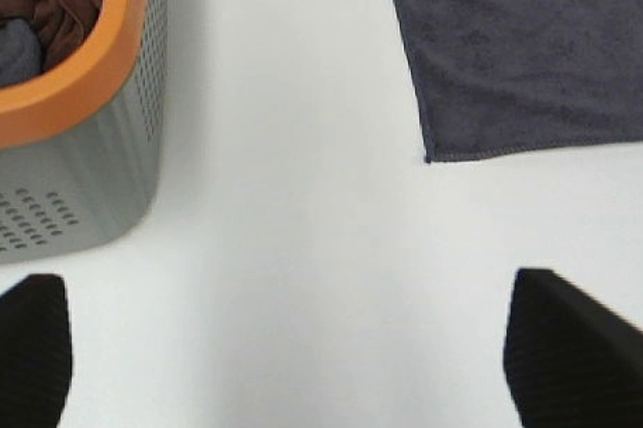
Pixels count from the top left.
**Question:** Give the along-axis distance from the fingertip plane to the bin at pixel 38,168.
**Answer:** Approximately 163 millimetres.

**Question:** Does the end effector need a leftward or rightward shift to align with the bin at pixel 38,168?
**Answer:** Left.

